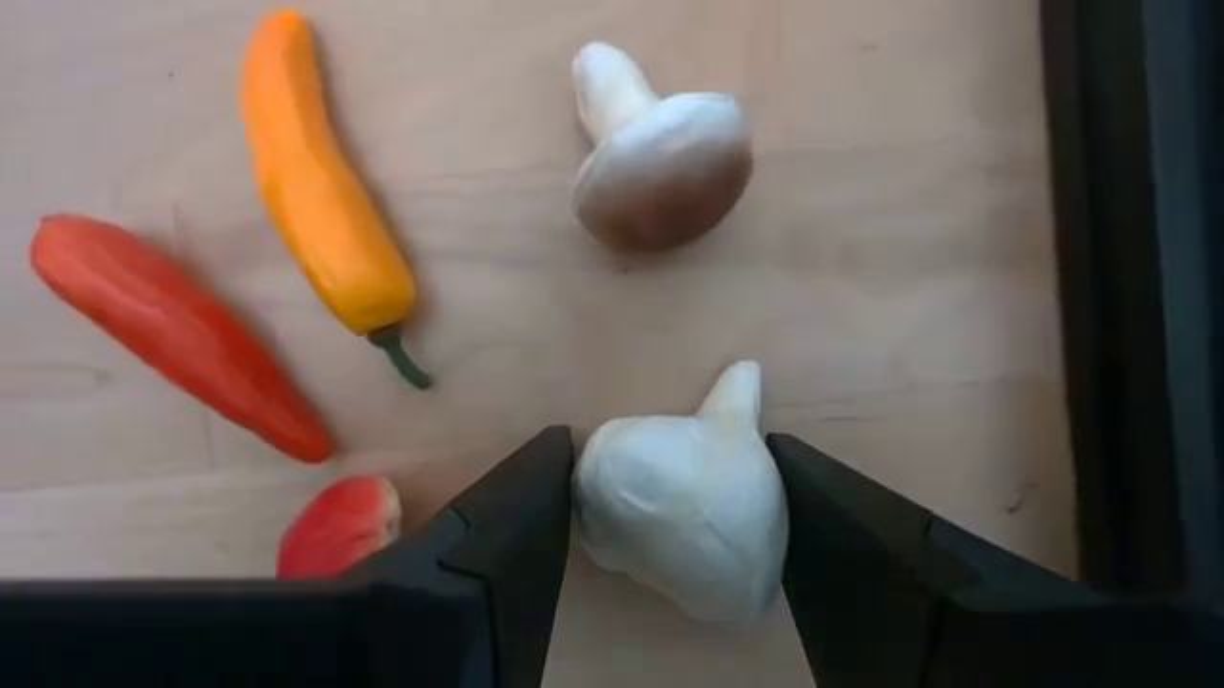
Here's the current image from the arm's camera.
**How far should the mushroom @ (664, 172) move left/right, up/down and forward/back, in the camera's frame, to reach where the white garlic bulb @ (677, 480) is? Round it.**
0 centimetres to the right, 4 centimetres down and 0 centimetres forward

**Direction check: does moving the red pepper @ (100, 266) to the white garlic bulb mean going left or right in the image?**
Right

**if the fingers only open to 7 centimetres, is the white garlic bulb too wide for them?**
No

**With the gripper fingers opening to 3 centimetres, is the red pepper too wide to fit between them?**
No

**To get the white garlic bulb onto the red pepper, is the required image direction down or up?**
Up

